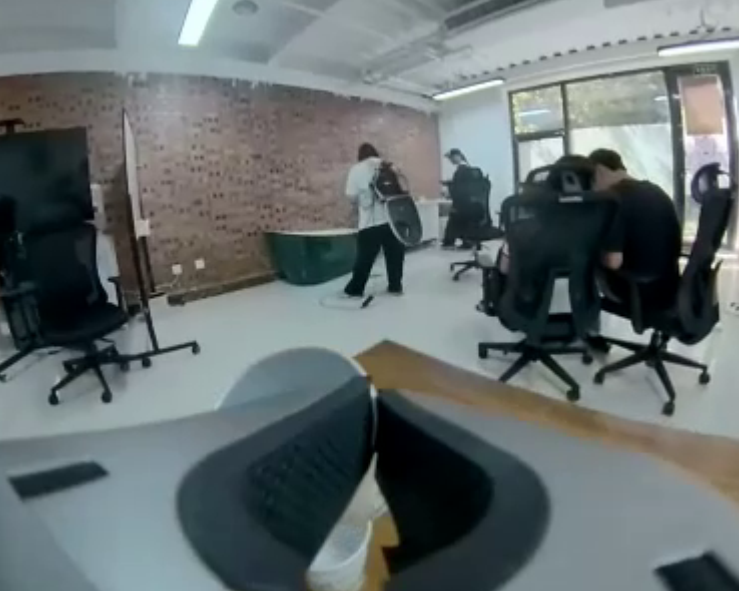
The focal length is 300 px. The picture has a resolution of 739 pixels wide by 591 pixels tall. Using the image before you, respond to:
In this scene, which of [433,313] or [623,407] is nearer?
[623,407]

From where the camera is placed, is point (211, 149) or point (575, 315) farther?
point (211, 149)

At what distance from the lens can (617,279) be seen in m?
1.240

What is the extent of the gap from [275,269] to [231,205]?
94.5 centimetres

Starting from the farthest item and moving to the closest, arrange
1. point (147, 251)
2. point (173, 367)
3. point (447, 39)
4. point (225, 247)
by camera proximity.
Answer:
point (225, 247), point (147, 251), point (447, 39), point (173, 367)

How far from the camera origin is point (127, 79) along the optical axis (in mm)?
2053

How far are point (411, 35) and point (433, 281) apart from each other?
2.989m

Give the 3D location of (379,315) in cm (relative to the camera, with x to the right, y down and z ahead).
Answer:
(8.4, 17.2, 259.8)

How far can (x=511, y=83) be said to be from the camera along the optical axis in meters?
3.918

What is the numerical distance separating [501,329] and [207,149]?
3.357m

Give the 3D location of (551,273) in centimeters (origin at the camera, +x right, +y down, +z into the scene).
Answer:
(76.9, -6.7, 117.1)

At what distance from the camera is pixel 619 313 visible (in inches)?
51.28

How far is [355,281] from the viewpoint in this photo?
2973 mm

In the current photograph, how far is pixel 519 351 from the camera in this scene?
161.4cm

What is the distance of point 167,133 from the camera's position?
249.2cm

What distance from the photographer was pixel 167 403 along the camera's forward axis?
157.5 centimetres

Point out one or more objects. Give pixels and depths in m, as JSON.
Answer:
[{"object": "brick wall", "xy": [195, 175], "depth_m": 2.804}]

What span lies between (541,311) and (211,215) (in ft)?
10.528
